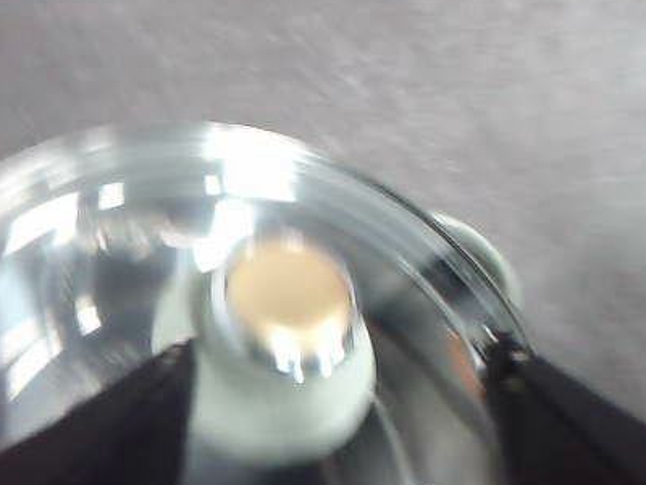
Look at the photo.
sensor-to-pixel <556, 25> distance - 77.7 cm.
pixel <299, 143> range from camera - 54.3 cm.
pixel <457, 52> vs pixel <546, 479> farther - Pixel <457, 52>.
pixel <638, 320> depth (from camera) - 53.4 cm.
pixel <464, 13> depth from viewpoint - 73.4 cm.
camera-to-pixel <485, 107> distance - 64.4 cm.
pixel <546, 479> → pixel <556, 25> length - 75.6 cm.
